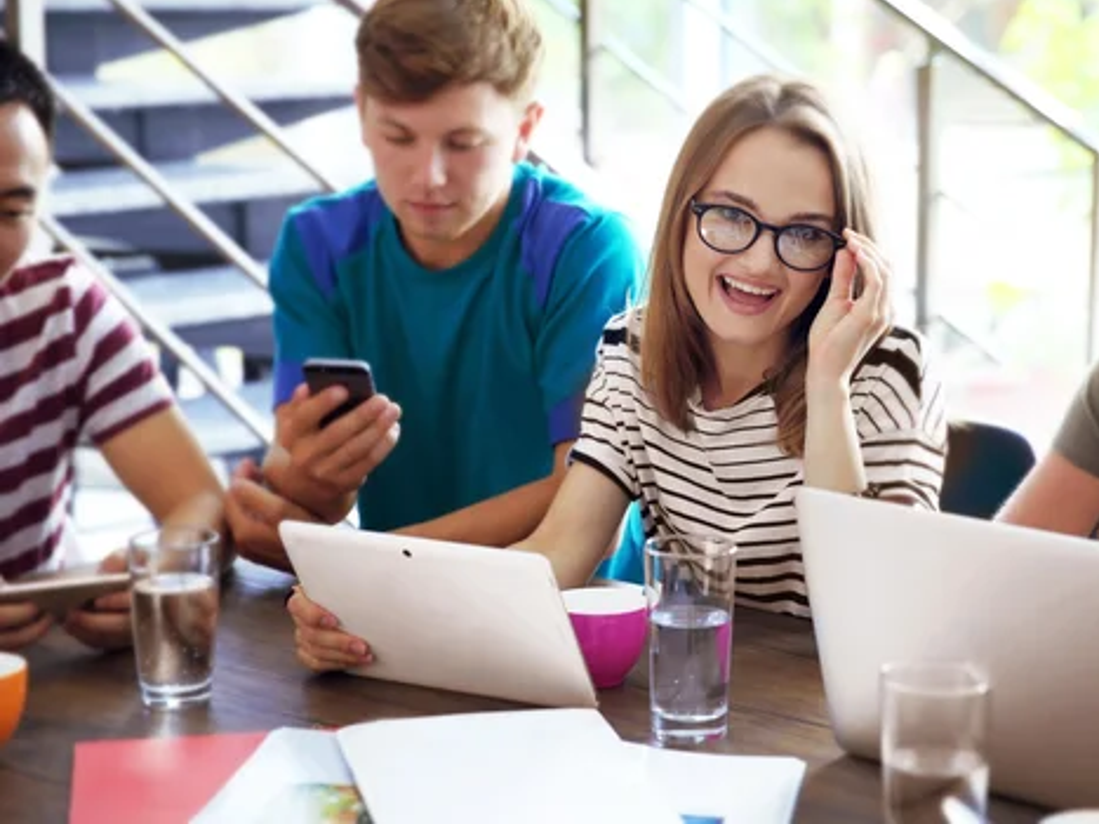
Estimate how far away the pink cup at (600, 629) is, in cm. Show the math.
Endpoints: (605, 583), (605, 689)
Physical size ≈ 8.8 cm
Size in the image = 689 - 583 = 106 px
Focal length ≈ 1830 px
Distance = focal length * physical size / size in the image = 1830 * 8.8 / 106 = 151.9 cm
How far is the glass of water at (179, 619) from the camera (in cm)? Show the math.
Endpoints: (162, 531), (167, 708)
Physical size ≈ 14.6 cm
Size in the image = sqrt((167 - 162)^2 + (708 - 531)^2) = 177 px
Distance = focal length * physical size / size in the image = 1830 * 14.6 / 177 = 150.9 cm
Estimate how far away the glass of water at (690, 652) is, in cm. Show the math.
Endpoints: (690, 535), (690, 746)
Physical size ≈ 16.6 cm
Size in the image = 746 - 535 = 211 px
Distance = focal length * physical size / size in the image = 1830 * 16.6 / 211 = 144.0 cm
